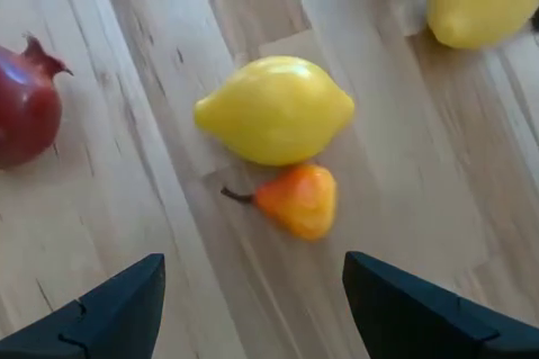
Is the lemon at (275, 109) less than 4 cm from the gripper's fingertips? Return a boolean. False
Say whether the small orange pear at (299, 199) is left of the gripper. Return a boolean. False
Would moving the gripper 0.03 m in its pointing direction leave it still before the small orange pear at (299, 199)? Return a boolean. True
